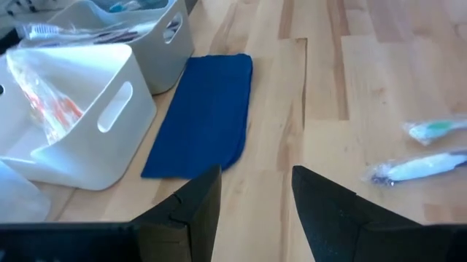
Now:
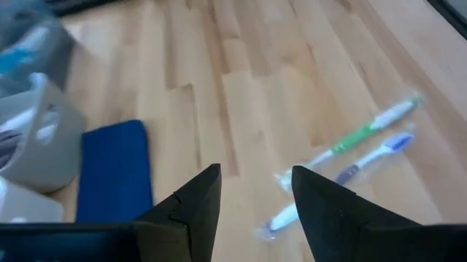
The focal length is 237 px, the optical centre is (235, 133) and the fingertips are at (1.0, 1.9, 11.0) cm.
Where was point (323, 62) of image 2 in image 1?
out of view
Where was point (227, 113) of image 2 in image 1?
[343, 67]
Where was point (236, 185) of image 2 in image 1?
[344, 129]
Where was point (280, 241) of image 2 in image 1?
[399, 194]
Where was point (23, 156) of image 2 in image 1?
[148, 42]
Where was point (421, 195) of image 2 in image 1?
out of view
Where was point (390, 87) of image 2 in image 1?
out of view
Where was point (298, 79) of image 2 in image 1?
[435, 51]
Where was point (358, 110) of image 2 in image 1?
out of view
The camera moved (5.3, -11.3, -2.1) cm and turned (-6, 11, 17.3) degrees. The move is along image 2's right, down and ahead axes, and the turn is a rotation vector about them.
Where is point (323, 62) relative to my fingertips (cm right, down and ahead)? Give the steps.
Match in image 1: out of view, so can't triangulate
Depth ≈ 32.3 cm
Right of the camera = (x − centre x) × depth / focal length = (323 − 235) × 32.3 / 237 = 12.0 cm
Down from the camera = (y − centre y) × depth / focal length = (62 − 133) × 32.3 / 237 = -9.7 cm
From the fingertips = (right, down, depth) − fingertips = (12.0, -9.7, 32.3) − (1.0, 1.9, 11.0) = (11.0, -11.6, 21.3) cm
Between the fingers? no
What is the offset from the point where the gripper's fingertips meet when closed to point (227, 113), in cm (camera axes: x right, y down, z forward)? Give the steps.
Match in image 1: (343, 67)
Lens distortion: small
With the camera's turn undone = (343, 67) rotated by (6, -11, -17.3) degrees = (269, 22)
Parallax in y = 22 − 113 = -91 px
Pixels from centre = 22 − 133 = -111 px
Depth = (focal length × move down − pixels from centre × move ahead) / parallax = (237 × (-11.3) − (-111) × (-2.1)) / (-91) = (-2678.1 − 233.1) / (-91) = -2911.2 / (-91) = 32.0 cm
Right of the camera = (x − centre x) × depth / focal length = (227 − 235) × 32.0 / 237 = -1.1 cm
Down from the camera = (y − centre y) × depth / focal length = (113 − 133) × 32.0 / 237 = -2.7 cm
From the fingertips = (right, down, depth) − fingertips = (-1.1, -2.7, 32.0) − (1.0, 1.9, 11.0) = (-2.1, -4.6, 21.0) cm
Between the fingers? no
